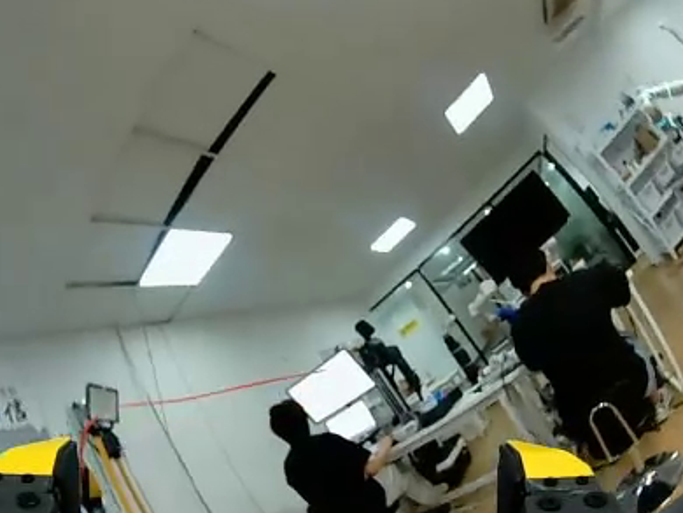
What's the camera's distance to the surface at (x=270, y=295)? (Unit: feet)

13.9

What's the as-the-crow-flies distance from the surface at (x=352, y=100) to the surface at (x=107, y=498)? (Unit: feet)

10.1

Camera-to-surface at (x=67, y=181) range? (Unit: feet)

4.9

